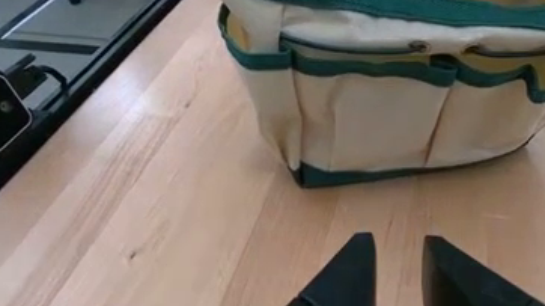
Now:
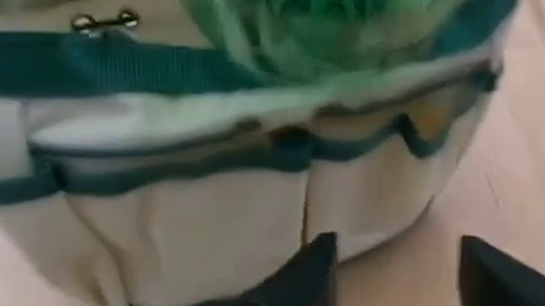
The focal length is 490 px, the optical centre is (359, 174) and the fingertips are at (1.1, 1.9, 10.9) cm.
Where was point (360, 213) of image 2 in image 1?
[477, 131]
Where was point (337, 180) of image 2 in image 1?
[468, 101]
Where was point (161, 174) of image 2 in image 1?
[354, 68]
